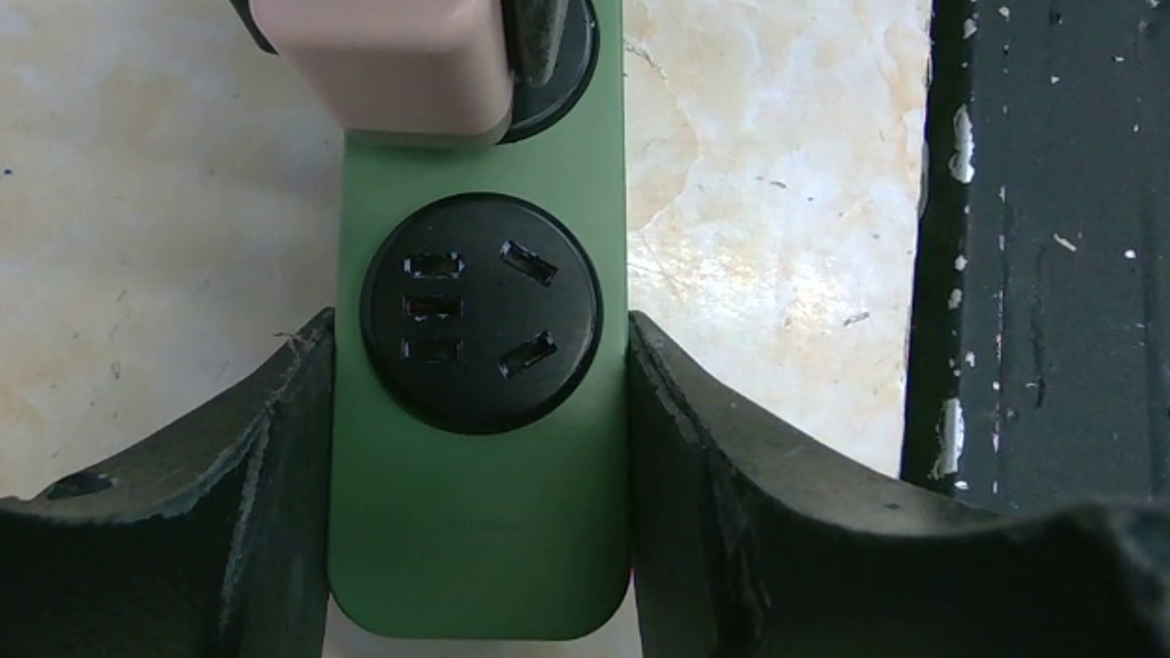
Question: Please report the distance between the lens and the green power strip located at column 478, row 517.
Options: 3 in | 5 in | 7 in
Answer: 5 in

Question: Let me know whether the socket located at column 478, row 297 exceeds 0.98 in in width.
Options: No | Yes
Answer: Yes

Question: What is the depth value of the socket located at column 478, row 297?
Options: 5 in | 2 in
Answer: 5 in

